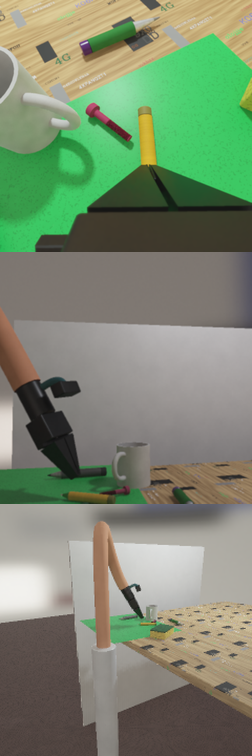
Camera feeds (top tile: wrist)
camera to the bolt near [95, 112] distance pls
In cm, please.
Roughly 18.7 cm
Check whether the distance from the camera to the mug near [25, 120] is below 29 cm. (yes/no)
Yes
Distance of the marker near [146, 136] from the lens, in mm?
Roughly 171 mm
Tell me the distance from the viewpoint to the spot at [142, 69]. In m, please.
Roughly 0.218 m
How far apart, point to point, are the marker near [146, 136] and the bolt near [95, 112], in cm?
Roughly 5.9 cm
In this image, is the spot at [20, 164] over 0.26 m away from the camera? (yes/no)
No
